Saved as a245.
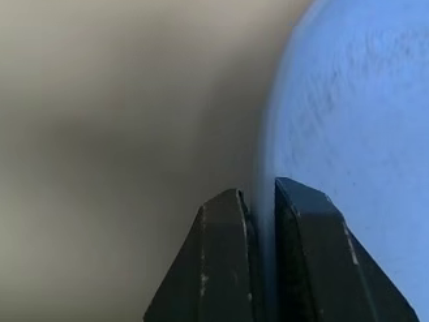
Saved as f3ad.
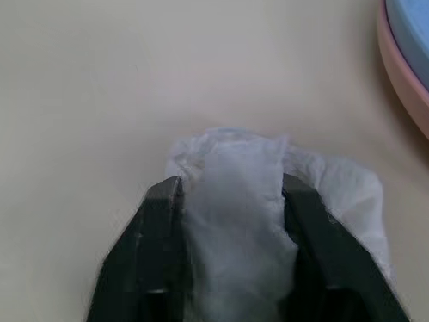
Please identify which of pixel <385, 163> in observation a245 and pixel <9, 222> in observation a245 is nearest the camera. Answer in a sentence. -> Pixel <9, 222> in observation a245 is closer.
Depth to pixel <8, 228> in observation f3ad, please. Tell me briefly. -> Depth: 10 centimeters.
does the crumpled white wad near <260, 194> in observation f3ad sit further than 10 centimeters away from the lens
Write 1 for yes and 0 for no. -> 0
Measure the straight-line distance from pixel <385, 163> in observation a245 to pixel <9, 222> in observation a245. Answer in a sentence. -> My estimate is 9 centimeters.
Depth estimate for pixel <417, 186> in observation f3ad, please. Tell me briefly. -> Roughly 12 centimeters from the viewpoint.
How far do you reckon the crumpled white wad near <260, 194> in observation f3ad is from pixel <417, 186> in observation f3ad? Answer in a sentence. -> My estimate is 8 centimeters.
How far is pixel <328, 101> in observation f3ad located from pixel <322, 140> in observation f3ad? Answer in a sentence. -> It's about 2 centimeters.
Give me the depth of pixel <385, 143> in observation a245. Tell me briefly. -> Maybe 13 centimeters.
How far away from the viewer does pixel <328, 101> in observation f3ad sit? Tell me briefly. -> Maybe 14 centimeters.
